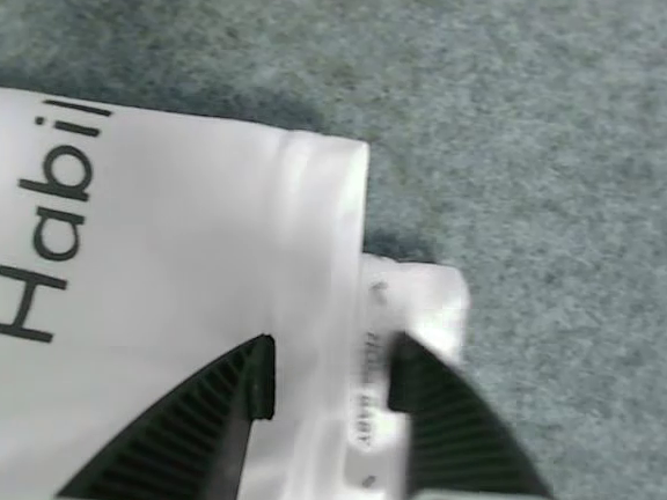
Which is nearer in depth, the spot at pixel <58, 15> or the spot at pixel <323, 273>?
The spot at pixel <323, 273>.
Which is nearer in depth, the spot at pixel <16, 60> or the spot at pixel <42, 190>?
The spot at pixel <42, 190>.
What is the distance between the camera and the spot at pixel <468, 87>, in centimetres?
About 15.4 centimeters.
depth from camera for the spot at pixel <133, 15>
Answer in centimetres.
About 16.6 centimeters.
